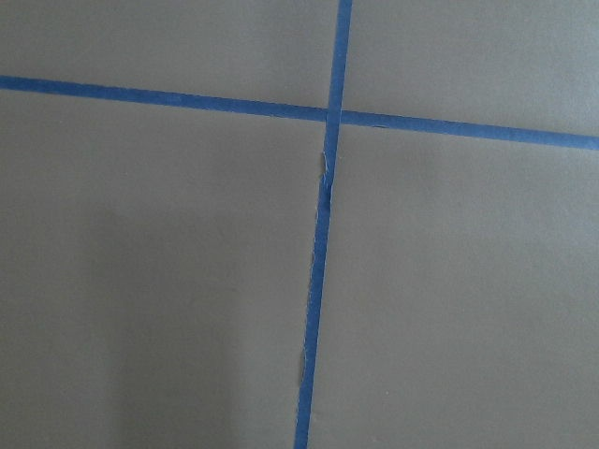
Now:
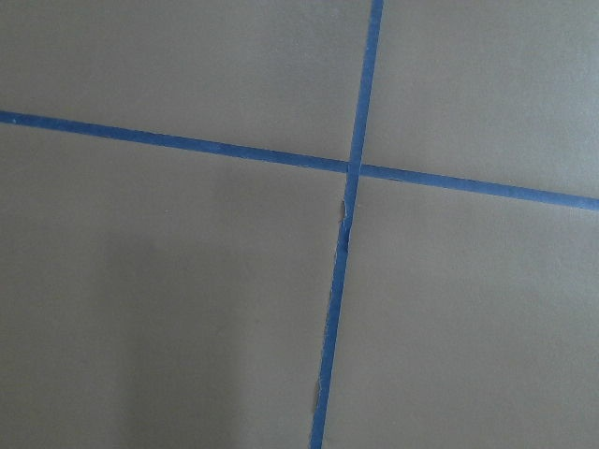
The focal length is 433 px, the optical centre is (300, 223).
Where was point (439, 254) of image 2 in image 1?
[432, 208]
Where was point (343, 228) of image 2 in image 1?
[324, 184]
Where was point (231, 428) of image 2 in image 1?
[212, 405]
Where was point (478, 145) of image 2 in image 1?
[474, 83]
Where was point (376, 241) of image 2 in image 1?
[361, 197]
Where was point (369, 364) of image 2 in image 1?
[358, 331]
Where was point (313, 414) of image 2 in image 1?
[299, 387]
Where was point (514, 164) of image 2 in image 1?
[515, 102]
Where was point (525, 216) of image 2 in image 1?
[528, 161]
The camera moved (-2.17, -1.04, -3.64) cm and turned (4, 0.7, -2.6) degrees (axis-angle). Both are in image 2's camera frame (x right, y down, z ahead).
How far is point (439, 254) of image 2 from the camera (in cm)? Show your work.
Same point in image 1: (432, 208)
Lens distortion: small
Without the rotation = (432, 208) rotated by (-4, -0.7, 2.6) degrees = (426, 244)
Shift in x = 426 - 439 = -13 px
Pixels from centre = 426 - 300 = 126 px
Depth = (focal length * move right - pixels from centre * move ahead) / shift = (433 * (-2.17) - 126 * (-3.64)) / (-13) = (-939.61 - (-458.64)) / (-13) = -480.97 / (-13) = 37.0 cm
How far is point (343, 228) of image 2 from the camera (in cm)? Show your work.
Same point in image 1: (324, 184)
Lens distortion: small
Without the rotation = (324, 184) rotated by (-4, -0.7, 2.6) degrees = (320, 215)
Shift in x = 320 - 343 = -23 px
Pixels from centre = 320 - 300 = 20 px
Depth = (focal length * move right - pixels from centre * move ahead) / shift = (433 * (-2.17) - 20 * (-3.64)) / (-23) = (-939.61 - (-72.8)) / (-23) = -866.81 / (-23) = 37.7 cm
